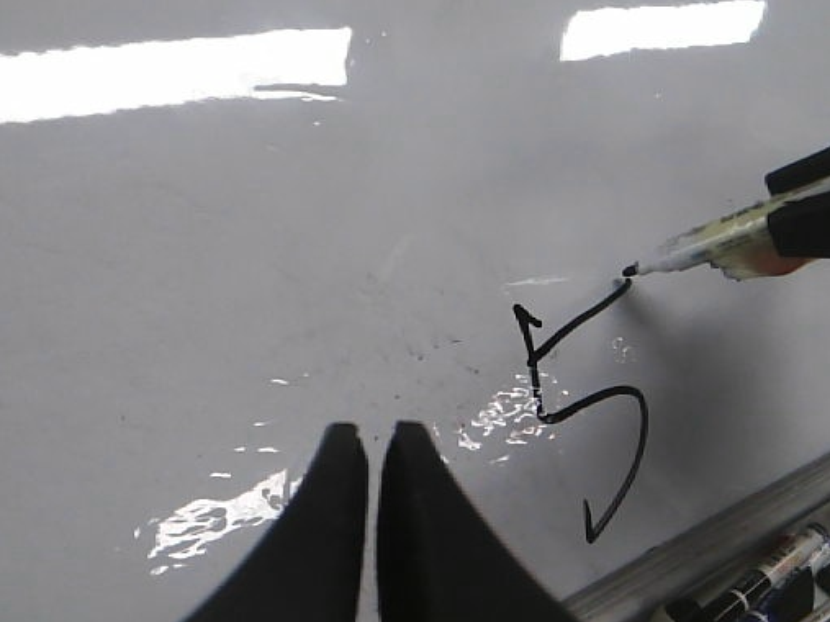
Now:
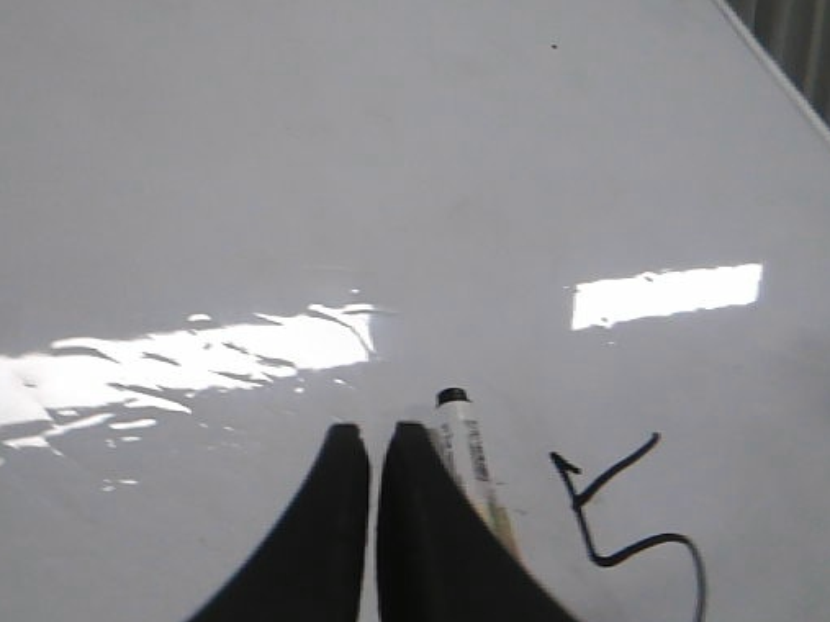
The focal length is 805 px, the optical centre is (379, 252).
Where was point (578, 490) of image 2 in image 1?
[537, 345]
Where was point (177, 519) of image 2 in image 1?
[97, 394]
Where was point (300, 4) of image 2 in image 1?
out of view
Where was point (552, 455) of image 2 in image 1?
[516, 308]
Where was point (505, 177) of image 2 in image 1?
out of view
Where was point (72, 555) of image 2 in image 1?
out of view
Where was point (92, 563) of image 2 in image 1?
out of view
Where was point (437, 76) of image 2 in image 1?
out of view
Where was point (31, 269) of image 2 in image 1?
out of view
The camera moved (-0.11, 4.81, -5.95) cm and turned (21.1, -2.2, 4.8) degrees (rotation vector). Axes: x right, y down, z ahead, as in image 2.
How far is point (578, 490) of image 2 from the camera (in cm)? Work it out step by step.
In image 1: (537, 345)
Lens distortion: small
Without the rotation = (537, 345) rotated by (-21.1, 2.2, -4.8) degrees = (612, 659)
Shift in y = 659 - 490 = 169 px
Pixels from centre = 659 - 252 = 407 px
Depth = (focal length * move down - pixels from centre * move ahead) / shift = (805 * 4.81 - 407 * (-5.95)) / 169 = (3872.05 - (-2421.65)) / 169 = 6293.7 / 169 = 37.2 cm
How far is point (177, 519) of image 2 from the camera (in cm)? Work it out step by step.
In image 1: (97, 394)
Lens distortion: small
Without the rotation = (97, 394) rotated by (-21.1, 2.2, -4.8) degrees = (119, 760)
Shift in y = 760 - 519 = 241 px
Pixels from centre = 760 - 252 = 508 px
Depth = (focal length * move down - pixels from centre * move ahead) / shift = (805 * 4.81 - 508 * (-5.95)) / 241 = (3872.05 - (-3022.6)) / 241 = 6894.65 / 241 = 28.6 cm
